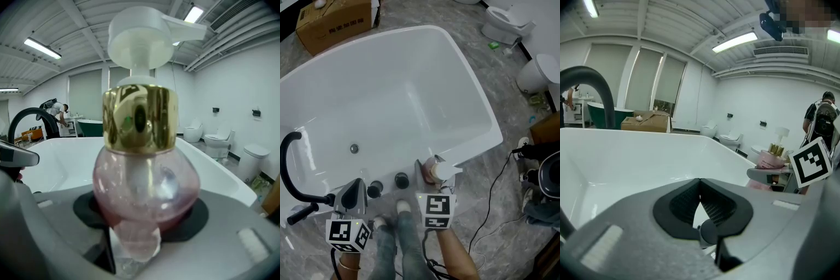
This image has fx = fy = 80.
Straight-line distance, the bottle at (771,157) to the surface at (661,97): 3.07 meters.
Ranking the surface at (731,169) and the bottle at (771,157) by depth, the farther comes out as the surface at (731,169).
From where the picture was taken, the surface at (665,130) is about 1.36 meters away.
From the lens, the surface at (638,91) is about 1.98 meters away.
